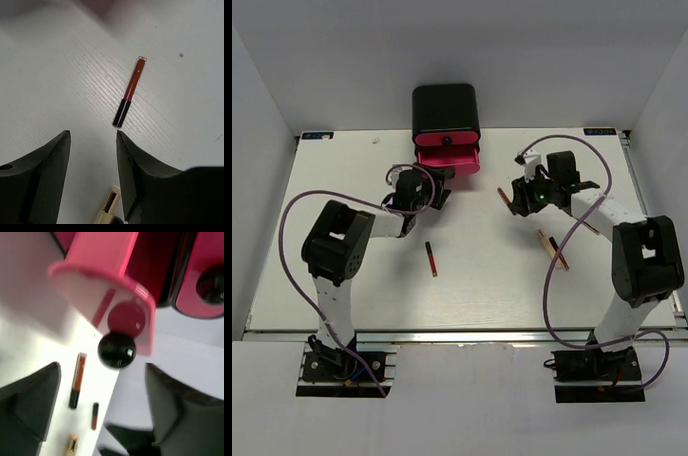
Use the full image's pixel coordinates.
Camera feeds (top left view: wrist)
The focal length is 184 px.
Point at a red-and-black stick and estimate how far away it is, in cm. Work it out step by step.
Pixel: (129, 98)
Opposite edges: (116, 127), (143, 57)
Size in the image = √((143 - 116)² + (127 - 57)²) = 75 px
Actual size ≈ 10.7 cm
Distance from the camera = focal length · actual size / size in the image = 184 · 10.7 / 75 = 26.3 cm
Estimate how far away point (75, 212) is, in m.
0.252
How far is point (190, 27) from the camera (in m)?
0.264
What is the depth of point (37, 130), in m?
0.263
